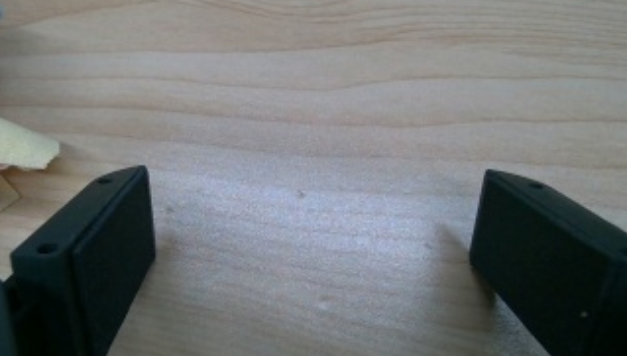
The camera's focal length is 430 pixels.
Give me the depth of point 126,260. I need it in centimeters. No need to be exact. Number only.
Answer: 7
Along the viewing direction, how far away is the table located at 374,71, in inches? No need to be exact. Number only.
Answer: 5
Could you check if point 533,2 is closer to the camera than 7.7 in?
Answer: Yes.
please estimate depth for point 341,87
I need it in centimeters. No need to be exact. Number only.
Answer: 12
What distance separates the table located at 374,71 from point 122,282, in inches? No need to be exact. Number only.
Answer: 4
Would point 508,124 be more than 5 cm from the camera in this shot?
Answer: Yes.
